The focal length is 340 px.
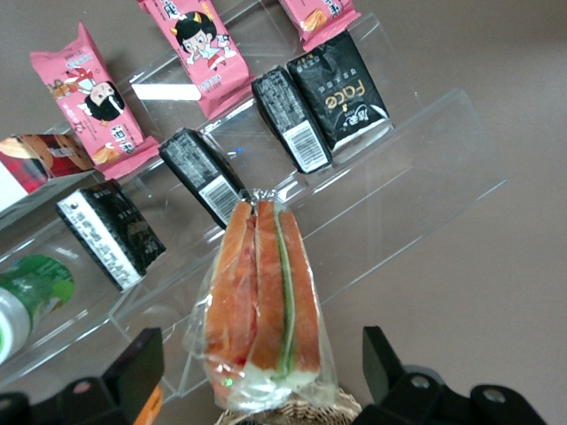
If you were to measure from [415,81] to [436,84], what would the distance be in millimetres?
25

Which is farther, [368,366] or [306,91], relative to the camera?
[306,91]

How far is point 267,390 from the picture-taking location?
0.498ft

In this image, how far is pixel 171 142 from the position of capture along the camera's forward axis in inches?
8.76

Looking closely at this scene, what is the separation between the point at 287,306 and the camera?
0.505ft

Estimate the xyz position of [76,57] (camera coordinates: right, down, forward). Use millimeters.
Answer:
(-172, -128, 276)

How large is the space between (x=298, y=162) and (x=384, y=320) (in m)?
0.273

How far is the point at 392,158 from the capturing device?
38.4 cm

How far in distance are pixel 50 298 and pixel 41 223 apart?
12.4cm

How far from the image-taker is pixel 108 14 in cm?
33.3

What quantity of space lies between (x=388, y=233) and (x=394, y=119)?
0.129 metres

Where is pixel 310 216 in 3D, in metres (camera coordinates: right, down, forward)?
(0.026, 0.004, 0.387)

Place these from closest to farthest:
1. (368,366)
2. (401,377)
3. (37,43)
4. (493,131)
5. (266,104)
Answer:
(401,377)
(368,366)
(266,104)
(37,43)
(493,131)

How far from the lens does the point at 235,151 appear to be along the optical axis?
358mm

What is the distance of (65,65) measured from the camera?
277mm

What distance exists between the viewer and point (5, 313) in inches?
8.14

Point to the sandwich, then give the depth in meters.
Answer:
(261, 302), 0.154 meters

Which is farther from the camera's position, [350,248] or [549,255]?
[549,255]
